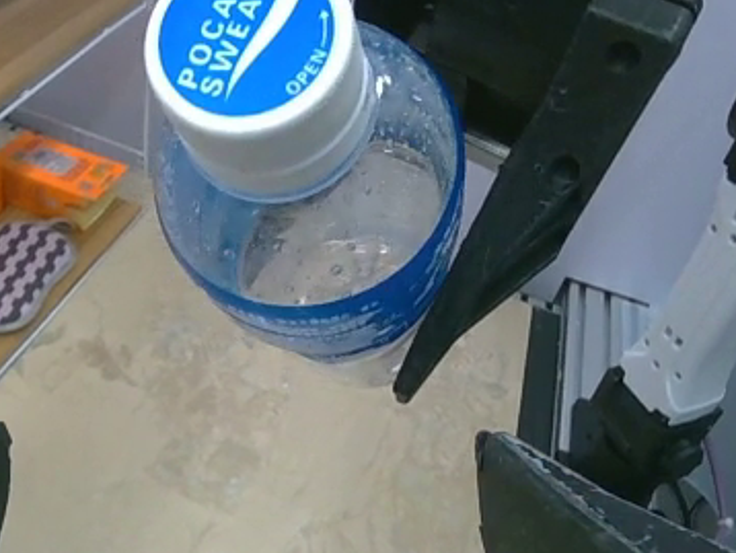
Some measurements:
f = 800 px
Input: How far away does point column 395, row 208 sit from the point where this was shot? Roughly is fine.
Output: 14 cm
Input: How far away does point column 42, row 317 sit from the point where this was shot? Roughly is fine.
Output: 73 cm
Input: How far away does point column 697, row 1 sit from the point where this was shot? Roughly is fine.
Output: 19 cm
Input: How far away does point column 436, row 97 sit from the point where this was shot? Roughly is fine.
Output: 15 cm
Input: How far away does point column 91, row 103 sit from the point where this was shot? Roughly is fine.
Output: 97 cm
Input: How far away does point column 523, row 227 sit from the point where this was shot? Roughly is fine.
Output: 22 cm
